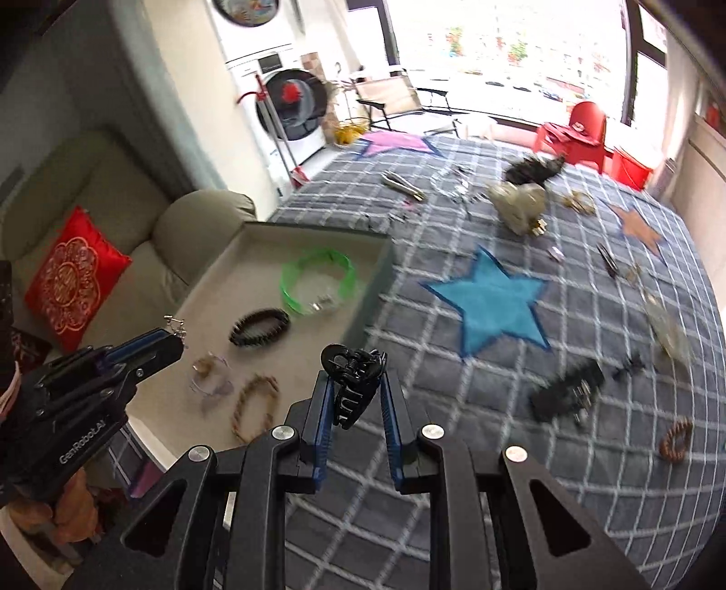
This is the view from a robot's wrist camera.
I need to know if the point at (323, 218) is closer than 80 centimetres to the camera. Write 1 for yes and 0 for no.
1
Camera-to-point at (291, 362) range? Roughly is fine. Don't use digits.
Twenty-four centimetres.
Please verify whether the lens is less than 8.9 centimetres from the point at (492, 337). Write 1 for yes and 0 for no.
0
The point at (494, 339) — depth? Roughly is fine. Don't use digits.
Twenty-two centimetres.
